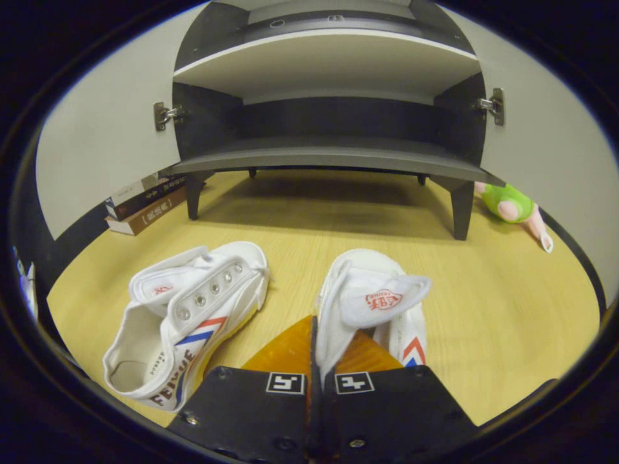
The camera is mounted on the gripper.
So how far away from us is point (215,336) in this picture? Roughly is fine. About 12 centimetres
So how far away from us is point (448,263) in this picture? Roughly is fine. About 22 centimetres
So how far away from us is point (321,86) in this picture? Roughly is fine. About 35 centimetres
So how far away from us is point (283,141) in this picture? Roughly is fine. About 33 centimetres
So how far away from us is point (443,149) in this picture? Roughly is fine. About 29 centimetres
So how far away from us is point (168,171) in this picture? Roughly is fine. About 26 centimetres
